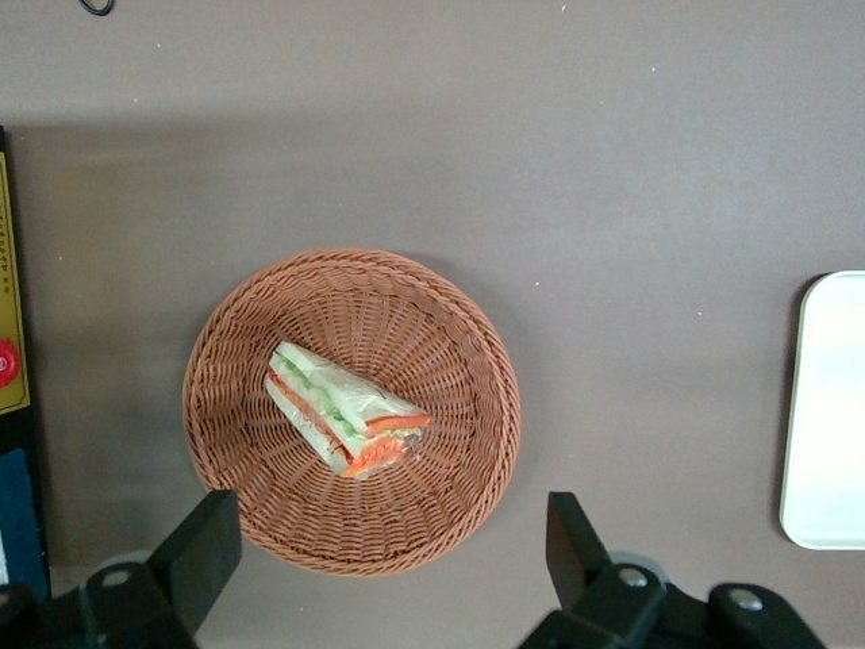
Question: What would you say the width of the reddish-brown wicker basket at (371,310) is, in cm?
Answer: approx. 29 centimetres

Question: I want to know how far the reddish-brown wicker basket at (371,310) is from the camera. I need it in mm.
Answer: approx. 475 millimetres

